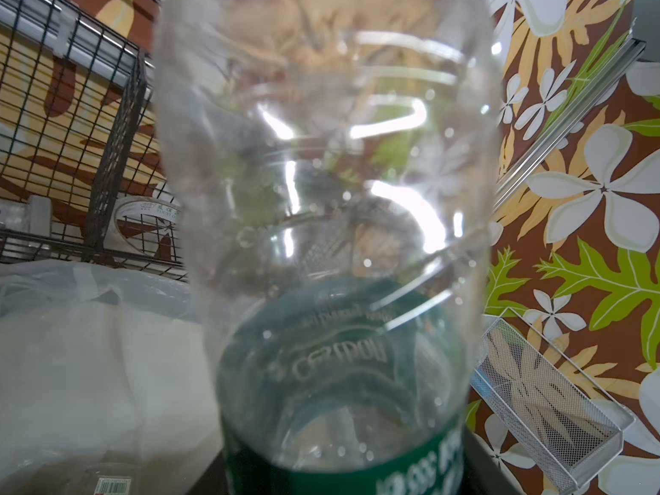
**Depth estimate for the spot at (144, 170), please. Tell me briefly.**
Close to 32.9 cm.

**Say the depth of the spot at (161, 412). Tell me briefly.**
Around 27.8 cm.

**How much distance separates the camera from the spot at (516, 44)? Tell me briefly.**
Maybe 42.3 cm.

**How far from the spot at (526, 166) is the spot at (516, 44)? Tell me briefly.**
Best guess: 30.4 cm.

